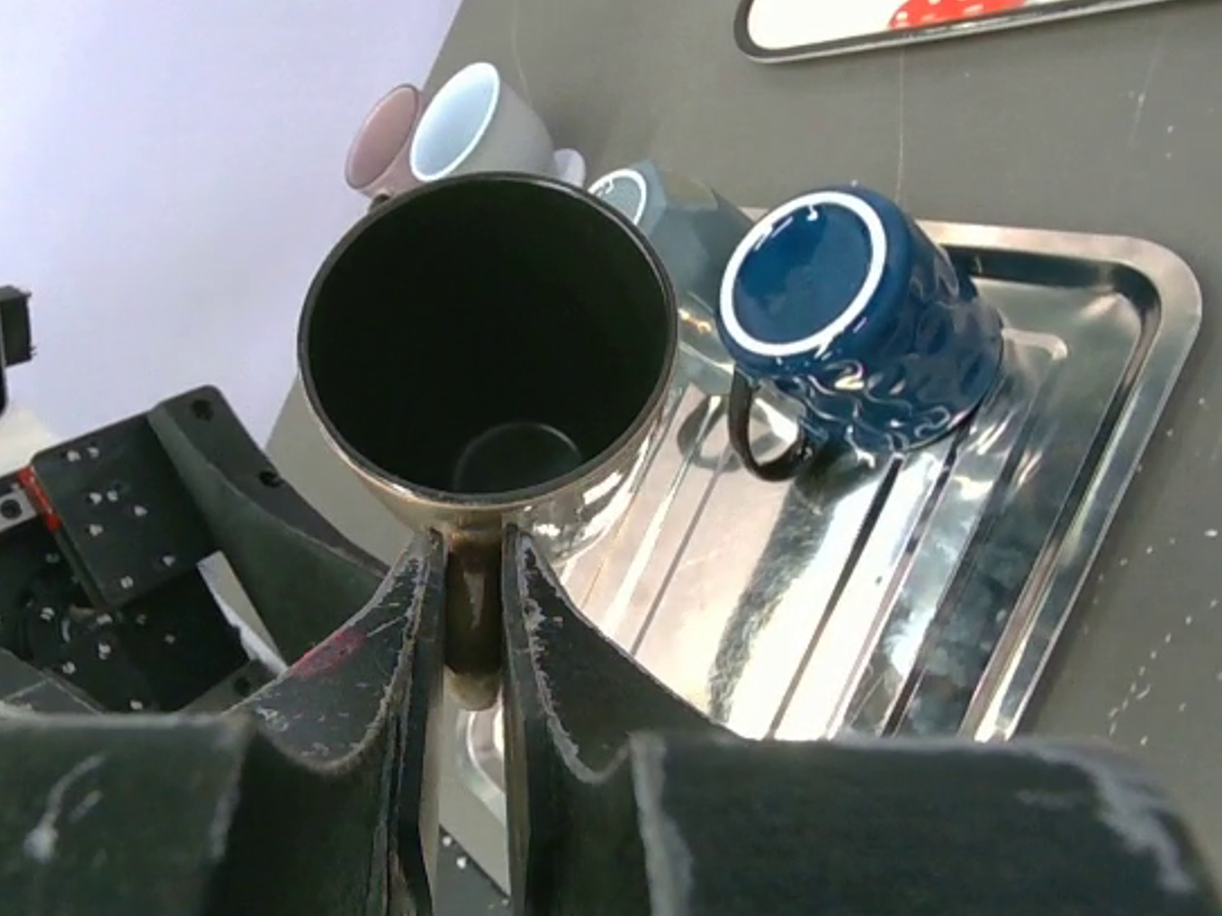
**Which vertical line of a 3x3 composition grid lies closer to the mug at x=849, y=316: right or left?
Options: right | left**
right

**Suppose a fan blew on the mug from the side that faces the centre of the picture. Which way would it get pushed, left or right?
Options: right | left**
right

